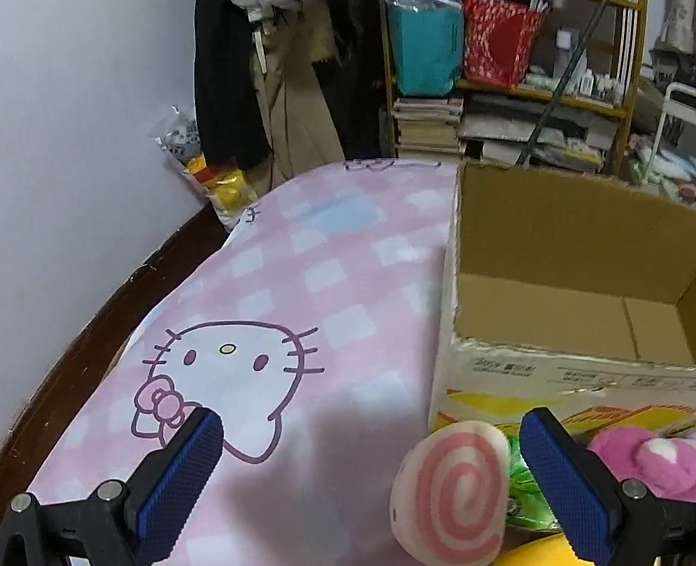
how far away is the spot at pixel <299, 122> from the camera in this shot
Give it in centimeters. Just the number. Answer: 98.1
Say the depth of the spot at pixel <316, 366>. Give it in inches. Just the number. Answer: 10.4
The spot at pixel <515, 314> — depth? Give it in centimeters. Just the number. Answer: 26.7
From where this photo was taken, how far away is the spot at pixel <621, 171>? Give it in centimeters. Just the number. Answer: 79.5
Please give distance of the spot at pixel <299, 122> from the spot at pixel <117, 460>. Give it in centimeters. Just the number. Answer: 96.2
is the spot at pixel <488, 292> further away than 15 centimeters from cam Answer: Yes.
